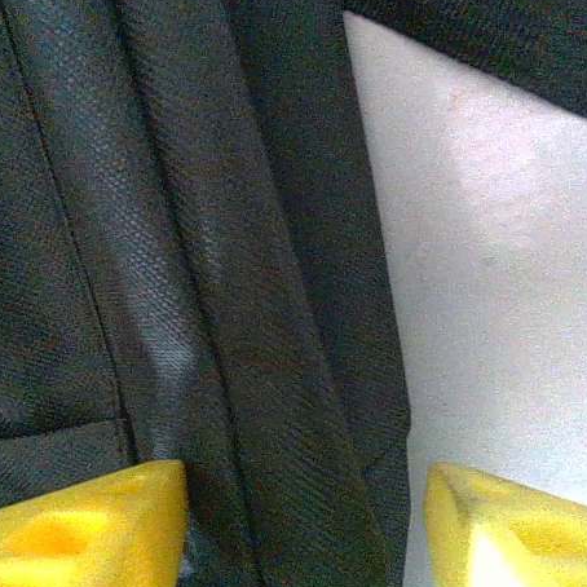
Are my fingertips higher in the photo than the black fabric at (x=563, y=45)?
No.

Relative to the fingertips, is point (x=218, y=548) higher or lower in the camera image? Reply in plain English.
Point (x=218, y=548) is lower in the camera image.

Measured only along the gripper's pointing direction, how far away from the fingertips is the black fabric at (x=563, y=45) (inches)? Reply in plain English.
The remaining forward travel before the fingers are even with the black fabric at (x=563, y=45) is 2 in.

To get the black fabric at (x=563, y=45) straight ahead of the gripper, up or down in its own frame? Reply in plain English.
In the gripper frame, pointing straight at the black fabric at (x=563, y=45) requires the gripper to move up.

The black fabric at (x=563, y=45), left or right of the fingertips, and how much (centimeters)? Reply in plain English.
Centering the tool tip on the black fabric at (x=563, y=45) calls for a sideways translation of 6 cm to the right.

